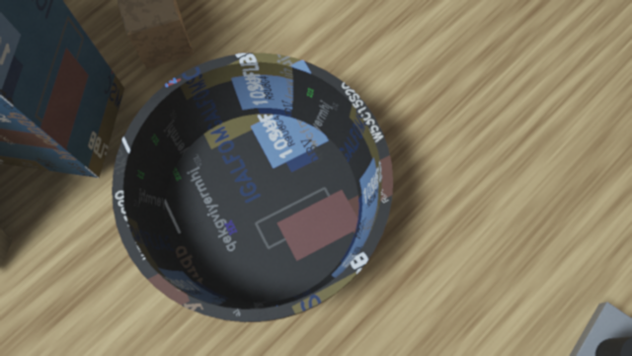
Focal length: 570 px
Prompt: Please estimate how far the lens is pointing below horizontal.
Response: approx. 72°

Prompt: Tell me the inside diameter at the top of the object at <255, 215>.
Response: approx. 104 millimeters

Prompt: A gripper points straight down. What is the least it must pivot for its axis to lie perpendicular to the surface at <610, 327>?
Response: approx. 0°

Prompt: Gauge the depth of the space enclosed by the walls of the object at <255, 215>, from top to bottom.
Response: approx. 40 millimeters

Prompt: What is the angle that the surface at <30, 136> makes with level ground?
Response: approx. 90°

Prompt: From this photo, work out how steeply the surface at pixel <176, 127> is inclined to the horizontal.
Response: approx. 80°

